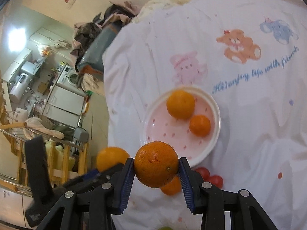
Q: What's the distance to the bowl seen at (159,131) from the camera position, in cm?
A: ~32.7 cm
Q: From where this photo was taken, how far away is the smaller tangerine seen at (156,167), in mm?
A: ~104 mm
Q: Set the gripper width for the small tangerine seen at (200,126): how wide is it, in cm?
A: ~4.3 cm
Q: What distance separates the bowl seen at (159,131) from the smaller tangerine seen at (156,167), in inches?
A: ~8.8 in
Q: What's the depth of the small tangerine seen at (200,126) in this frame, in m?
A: ~0.236 m
